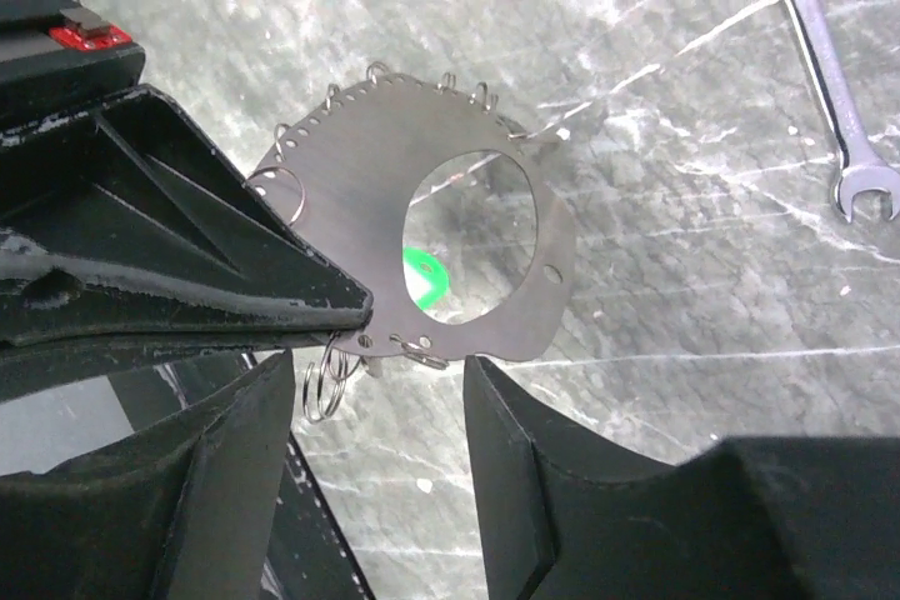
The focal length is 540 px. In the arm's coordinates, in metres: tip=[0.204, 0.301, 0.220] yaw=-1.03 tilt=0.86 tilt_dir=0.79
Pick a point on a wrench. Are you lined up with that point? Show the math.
Wrench: pixel (868, 175)
Going straight down, the gripper lands at: (386, 362)
Error right in the image ≈ 0.207 m
Error up in the image ≈ 0.077 m
Image right, in the arm's axes = (cos(yaw), sin(yaw)) = (cos(-1.03), sin(-1.03)) = (0.515, -0.857)
Image up, in the arm's axes = (-sin(yaw), cos(yaw)) = (0.857, 0.515)
Move = error right × image right + error up × image up = 0.207 × (0.515, -0.857) + 0.077 × (0.857, 0.515) = (0.173, -0.138) m
New position = tip + move = (0.204, 0.301) + (0.173, -0.138) = (0.377, 0.163) m
Length of the move = √(0.173² + (-0.138)²) = 0.221 m
Lined up (within 0.02 m)? 0.221 ≥ 0.02, so no
